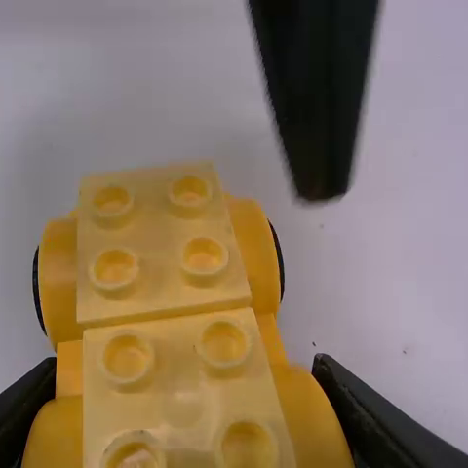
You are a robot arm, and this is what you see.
[INFO] claw tip to the yellow block at (179, 392) distance: 0.033 metres
